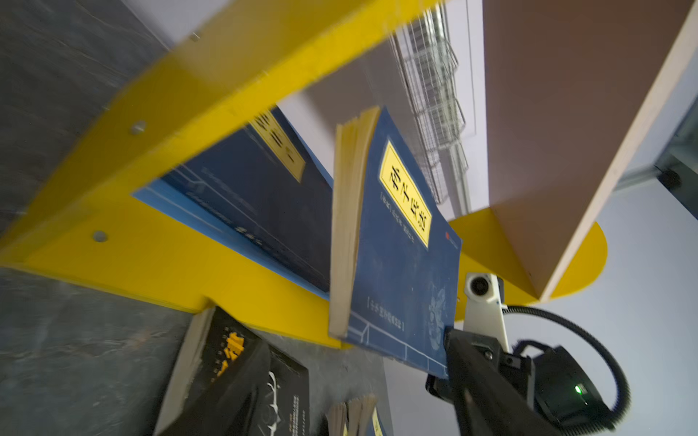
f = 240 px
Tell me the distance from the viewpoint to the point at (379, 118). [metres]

roughly 0.138 m

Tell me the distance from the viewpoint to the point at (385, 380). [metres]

roughly 0.727 m

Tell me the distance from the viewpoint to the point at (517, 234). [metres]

roughly 0.408 m

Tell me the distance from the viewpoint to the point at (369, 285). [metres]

roughly 0.117 m

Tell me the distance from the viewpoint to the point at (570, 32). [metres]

roughly 0.162 m

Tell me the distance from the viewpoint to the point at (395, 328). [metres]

roughly 0.134 m

